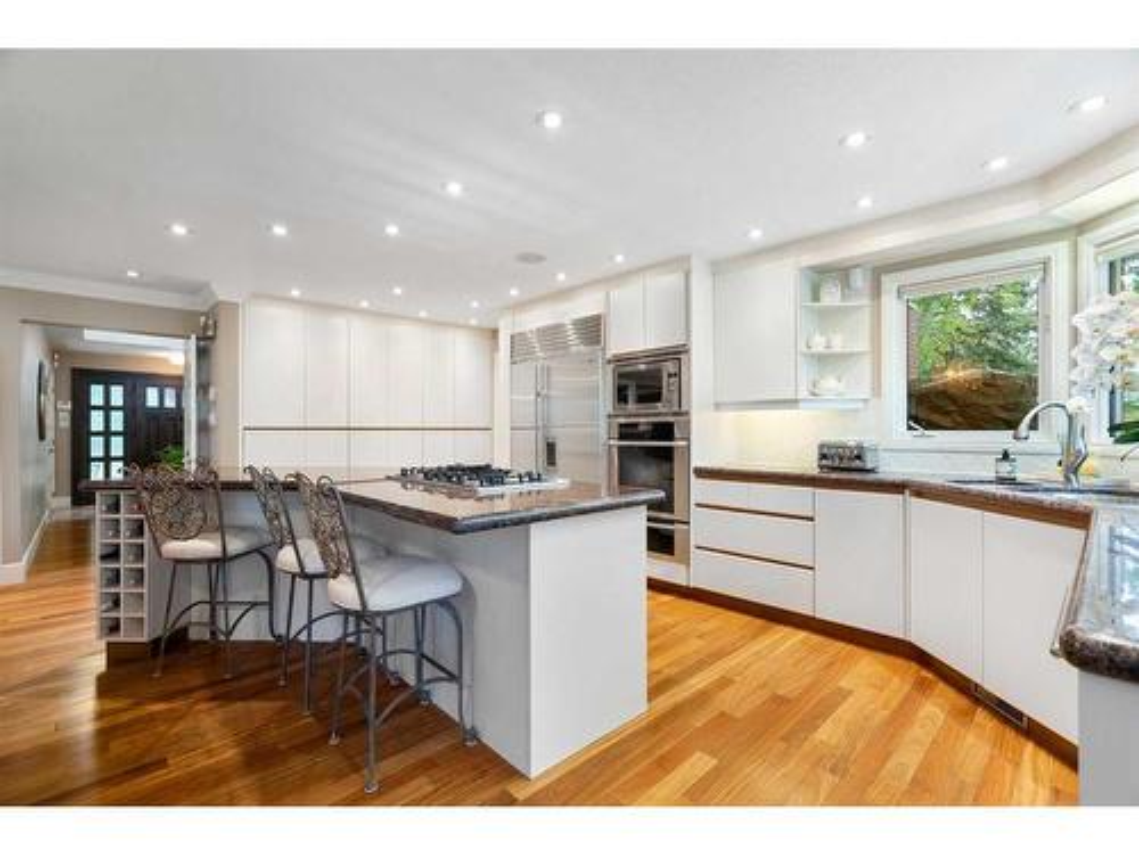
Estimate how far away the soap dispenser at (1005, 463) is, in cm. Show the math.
Edges: (1005, 448), (1005, 482)
Actual size ≈ 16.9 cm
Size in pixels = 482 − 448 = 34 px
Focal length ≈ 540 px
Distance = focal length × actual size / size in pixels = 540 × 16.9 / 34 = 268.4 cm
